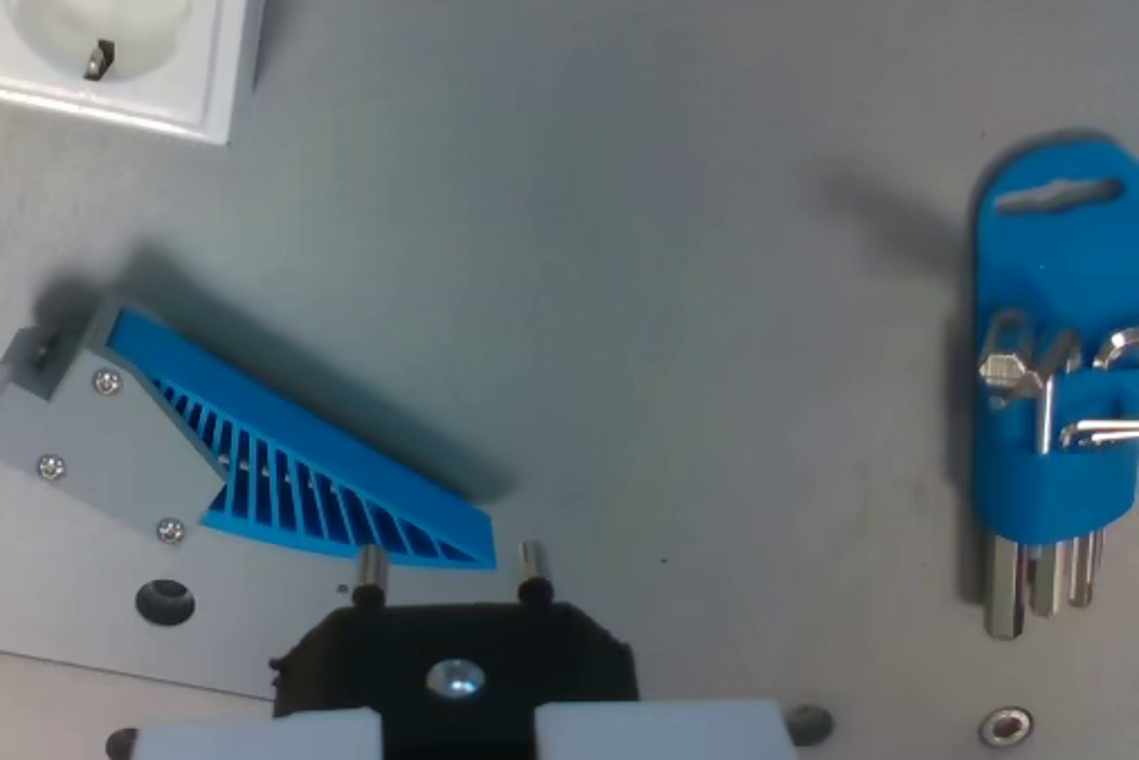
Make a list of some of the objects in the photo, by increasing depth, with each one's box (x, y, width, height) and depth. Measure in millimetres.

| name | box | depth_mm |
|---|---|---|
| blue plastic part | [973, 137, 166, 409] | 366 |
| blue plastic part | [108, 308, 388, 263] | 374 |
| blue hex key set | [973, 137, 166, 502] | 376 |

